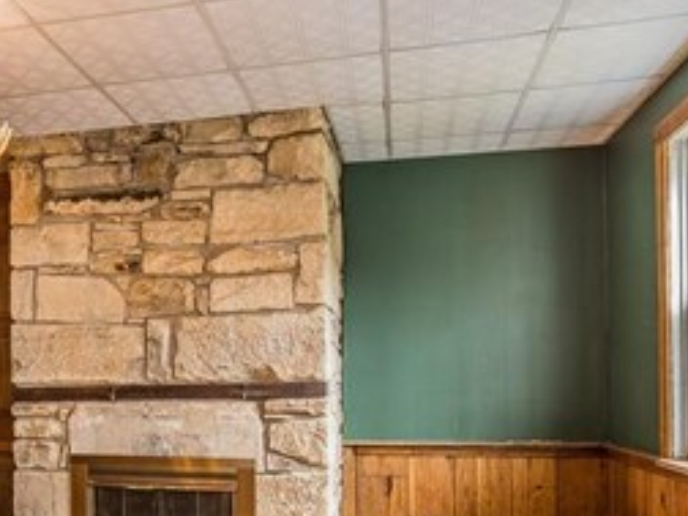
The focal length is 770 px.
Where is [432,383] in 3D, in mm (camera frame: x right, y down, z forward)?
(500, 782, 4812)

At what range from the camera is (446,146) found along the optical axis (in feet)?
15.9

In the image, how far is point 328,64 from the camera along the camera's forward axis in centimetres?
356

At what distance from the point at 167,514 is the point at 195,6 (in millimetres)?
2470

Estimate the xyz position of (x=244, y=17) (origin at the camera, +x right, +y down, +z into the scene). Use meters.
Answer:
(-0.41, -0.88, 3.06)

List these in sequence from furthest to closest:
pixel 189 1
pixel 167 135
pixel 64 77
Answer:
pixel 167 135
pixel 64 77
pixel 189 1

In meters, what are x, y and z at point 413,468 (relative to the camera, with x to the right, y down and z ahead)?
(0.40, 1.29, 4.70)

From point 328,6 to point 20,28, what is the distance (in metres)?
1.17

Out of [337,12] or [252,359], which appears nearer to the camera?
[337,12]

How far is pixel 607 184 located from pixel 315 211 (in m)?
1.88

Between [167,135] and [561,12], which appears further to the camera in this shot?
[167,135]

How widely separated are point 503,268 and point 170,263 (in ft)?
6.71

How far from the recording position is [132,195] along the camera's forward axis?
4089 mm

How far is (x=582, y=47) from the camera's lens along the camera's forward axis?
3.62 m

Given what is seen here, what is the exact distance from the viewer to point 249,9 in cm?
300

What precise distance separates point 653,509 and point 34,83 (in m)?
3.53

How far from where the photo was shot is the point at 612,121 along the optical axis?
15.2 ft

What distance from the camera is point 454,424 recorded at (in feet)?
15.7

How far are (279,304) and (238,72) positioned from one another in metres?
1.13

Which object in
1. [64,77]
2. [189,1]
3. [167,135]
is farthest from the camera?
[167,135]

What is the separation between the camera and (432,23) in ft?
10.6

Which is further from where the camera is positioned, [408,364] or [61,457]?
[408,364]

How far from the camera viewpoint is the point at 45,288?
402 centimetres
